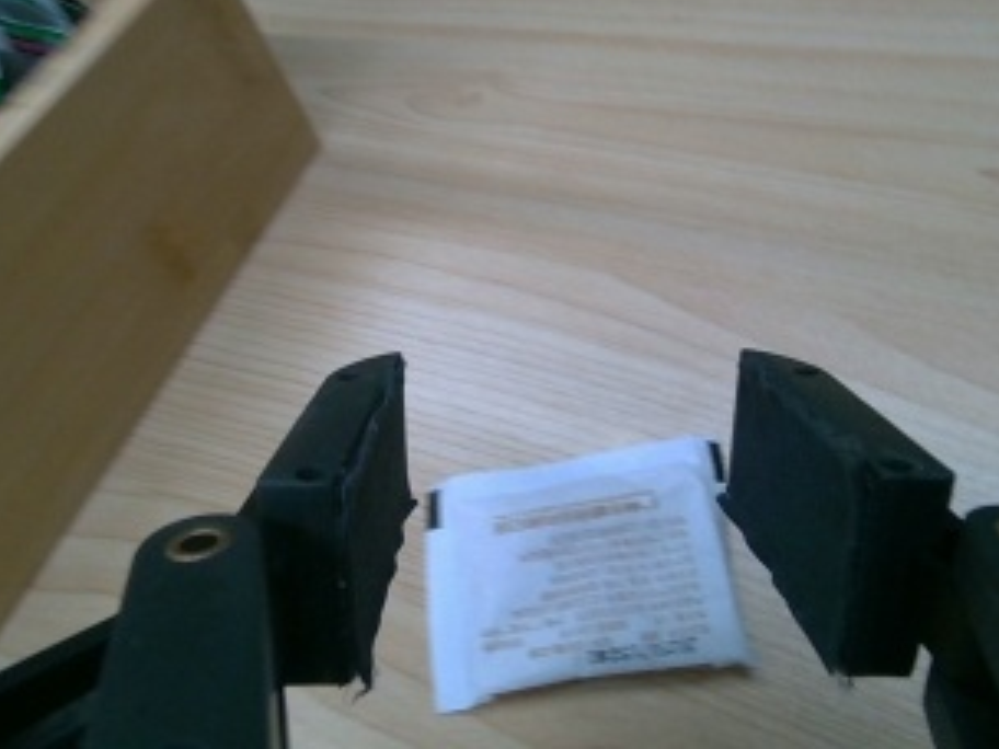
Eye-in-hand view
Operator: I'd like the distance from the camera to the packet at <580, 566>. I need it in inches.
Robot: 6.0
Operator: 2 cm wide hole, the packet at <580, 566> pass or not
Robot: No
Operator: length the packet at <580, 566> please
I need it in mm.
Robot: 65
